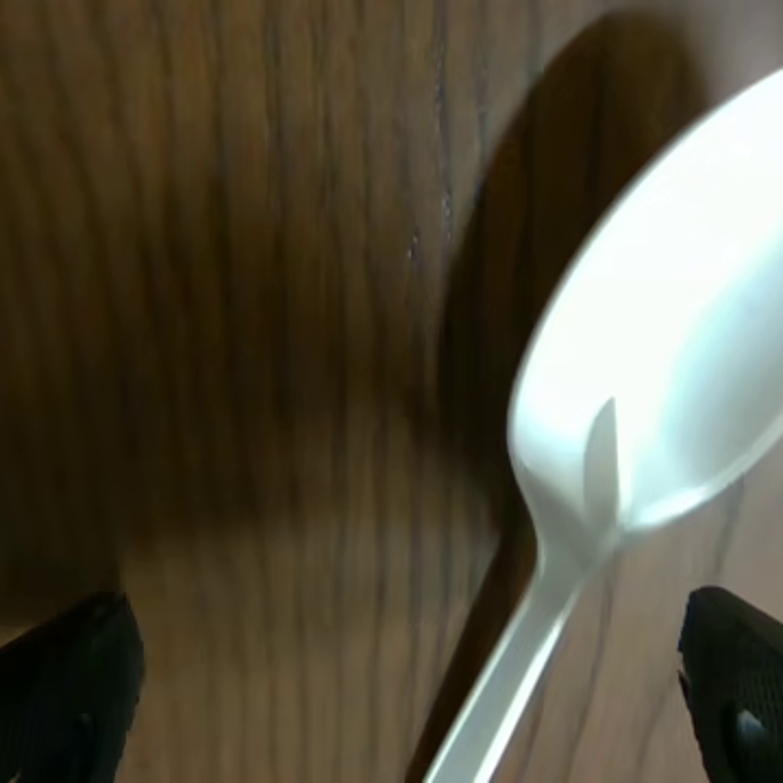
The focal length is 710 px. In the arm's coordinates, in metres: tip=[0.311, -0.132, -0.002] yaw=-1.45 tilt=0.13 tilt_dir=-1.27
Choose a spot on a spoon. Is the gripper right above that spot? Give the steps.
Spoon: at (705, 305)
Spot straight below the gripper: (388, 597)
Gap right in the picture ≈ 0.037 m
Gap up in the picture ≈ 0.046 m
Picture right, in the arm's axes = (cos(yaw), sin(yaw)) = (cos(-1.45), sin(-1.45)) = (0.121, -0.993)
Picture up, in the arm's axes = (-sin(yaw), cos(yaw)) = (0.993, 0.121)
Move = gap right × picture right + gap up × picture up = 0.037 × (0.121, -0.993) + 0.046 × (0.993, 0.121) = (0.050, -0.031) m
Goal = tip + move = (0.311, -0.132) + (0.050, -0.031) = (0.361, -0.163) m
Distance to move = √(0.050² + (-0.031)²) = 0.059 m
Lined up (within 0.02 m)? 0.059 ≥ 0.02, so no
